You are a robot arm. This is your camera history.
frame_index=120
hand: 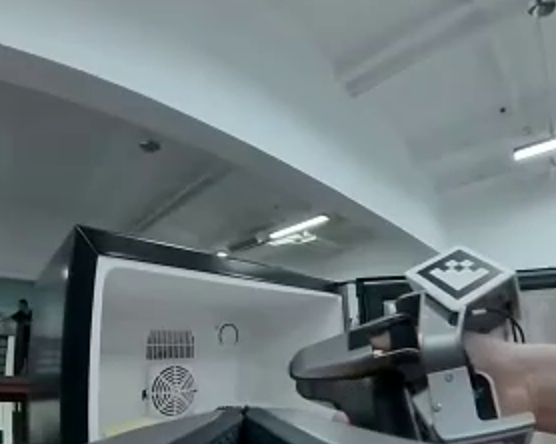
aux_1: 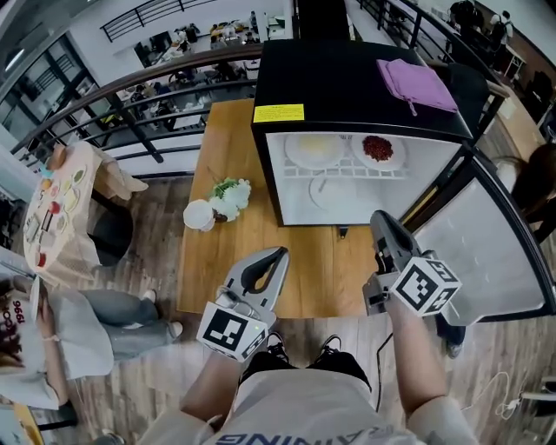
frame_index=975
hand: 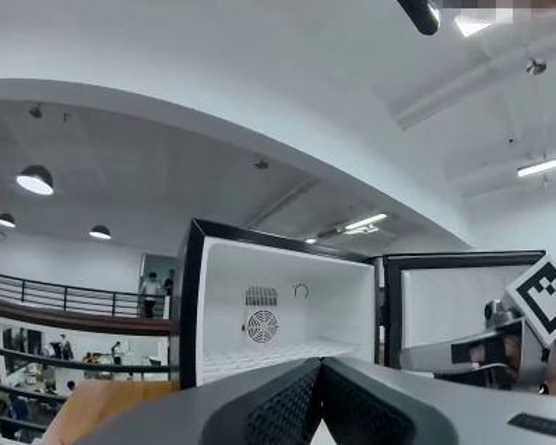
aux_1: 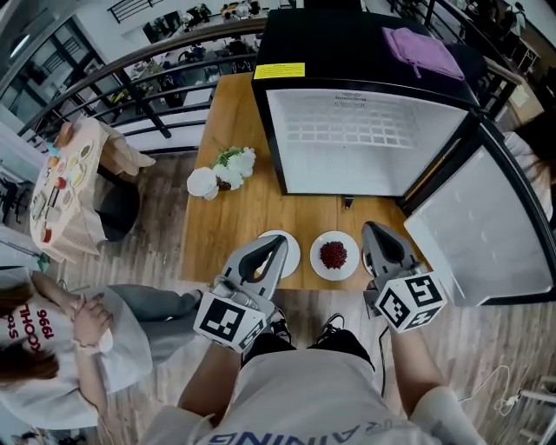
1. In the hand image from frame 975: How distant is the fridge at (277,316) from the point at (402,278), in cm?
around 33 centimeters
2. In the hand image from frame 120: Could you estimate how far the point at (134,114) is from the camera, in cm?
around 134 centimeters
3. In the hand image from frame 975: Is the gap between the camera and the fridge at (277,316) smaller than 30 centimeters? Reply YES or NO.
NO
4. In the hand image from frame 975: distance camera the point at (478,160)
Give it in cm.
around 269 centimeters
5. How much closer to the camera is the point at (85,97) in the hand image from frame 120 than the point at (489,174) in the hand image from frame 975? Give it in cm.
166 centimeters
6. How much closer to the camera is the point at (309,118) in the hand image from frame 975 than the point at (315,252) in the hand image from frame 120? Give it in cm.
384 centimeters
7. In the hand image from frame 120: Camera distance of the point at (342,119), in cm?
around 275 centimeters
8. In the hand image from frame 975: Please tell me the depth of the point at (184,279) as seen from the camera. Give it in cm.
around 26 centimeters
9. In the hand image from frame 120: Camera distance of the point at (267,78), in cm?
around 204 centimeters
